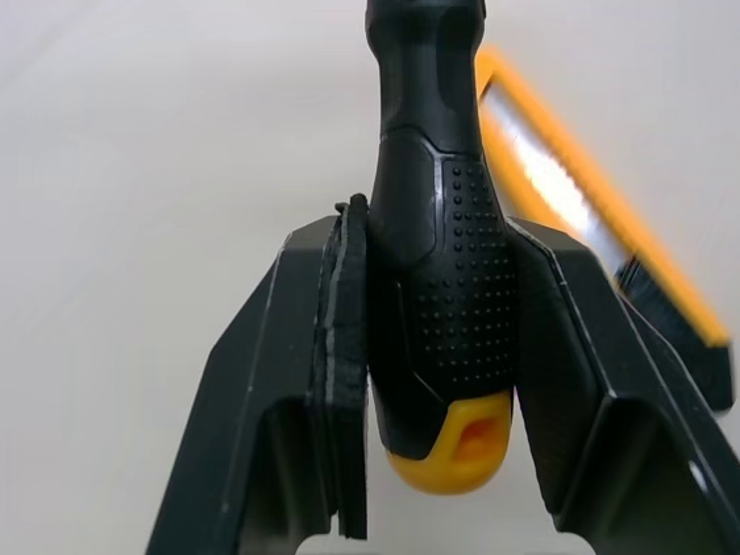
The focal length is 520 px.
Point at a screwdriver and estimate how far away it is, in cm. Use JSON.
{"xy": [443, 284], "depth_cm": 7.5}
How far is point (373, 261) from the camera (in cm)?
8.0
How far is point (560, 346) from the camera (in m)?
0.063
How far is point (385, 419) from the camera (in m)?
0.080
